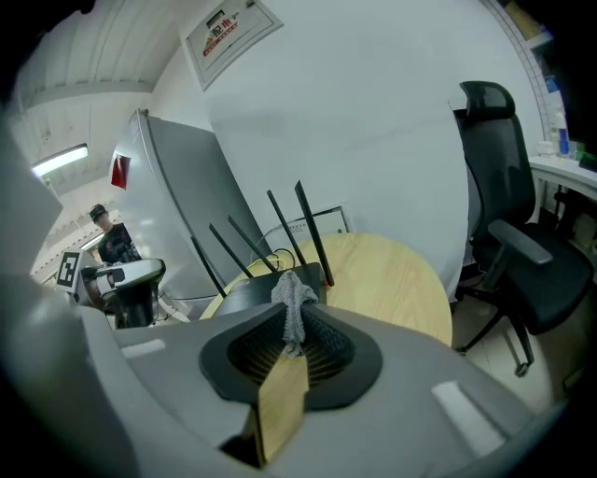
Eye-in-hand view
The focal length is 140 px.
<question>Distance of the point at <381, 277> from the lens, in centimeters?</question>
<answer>Around 23.3 centimeters.</answer>
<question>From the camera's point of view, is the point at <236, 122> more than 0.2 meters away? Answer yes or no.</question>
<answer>Yes.</answer>
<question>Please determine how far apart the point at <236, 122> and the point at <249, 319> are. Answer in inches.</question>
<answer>Roughly 26.2 inches in a straight line.</answer>
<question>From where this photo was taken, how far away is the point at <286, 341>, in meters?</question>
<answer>About 0.094 meters from the camera.</answer>
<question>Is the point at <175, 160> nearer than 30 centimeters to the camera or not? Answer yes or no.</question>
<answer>No.</answer>
